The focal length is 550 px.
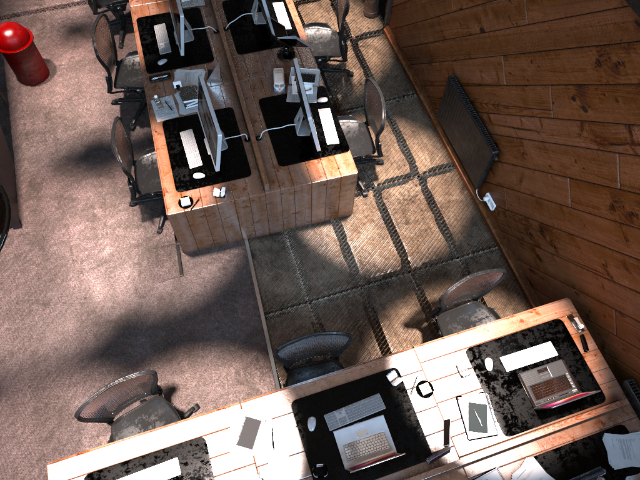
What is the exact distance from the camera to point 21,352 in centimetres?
494

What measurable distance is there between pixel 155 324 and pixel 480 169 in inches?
135

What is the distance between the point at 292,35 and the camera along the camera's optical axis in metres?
5.87

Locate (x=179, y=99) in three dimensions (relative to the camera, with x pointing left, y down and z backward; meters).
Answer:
(1.37, -1.38, -5.42)

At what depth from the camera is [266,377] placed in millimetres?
4878

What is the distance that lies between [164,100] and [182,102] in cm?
17

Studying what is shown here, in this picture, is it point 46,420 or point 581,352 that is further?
point 46,420

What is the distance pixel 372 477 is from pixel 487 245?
2693 millimetres

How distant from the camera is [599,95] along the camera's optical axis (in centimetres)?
372

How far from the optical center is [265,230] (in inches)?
216

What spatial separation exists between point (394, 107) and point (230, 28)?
6.60 ft

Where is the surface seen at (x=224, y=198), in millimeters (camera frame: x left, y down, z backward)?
(846, -366, -4887)

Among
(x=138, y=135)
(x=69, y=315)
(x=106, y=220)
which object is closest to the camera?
(x=69, y=315)

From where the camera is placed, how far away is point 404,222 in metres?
5.67

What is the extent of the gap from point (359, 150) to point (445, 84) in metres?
1.24

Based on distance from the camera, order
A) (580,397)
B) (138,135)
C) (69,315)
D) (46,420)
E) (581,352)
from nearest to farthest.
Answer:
1. (580,397)
2. (581,352)
3. (46,420)
4. (69,315)
5. (138,135)

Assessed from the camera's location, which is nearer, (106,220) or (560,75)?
(560,75)

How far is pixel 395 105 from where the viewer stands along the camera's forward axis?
6.42 meters

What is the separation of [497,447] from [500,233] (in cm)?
232

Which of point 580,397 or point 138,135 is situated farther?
point 138,135

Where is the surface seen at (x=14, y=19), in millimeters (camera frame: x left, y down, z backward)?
(3830, -2764, -6953)

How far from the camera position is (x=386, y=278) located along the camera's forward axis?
17.6 feet

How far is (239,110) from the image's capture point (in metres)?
5.37
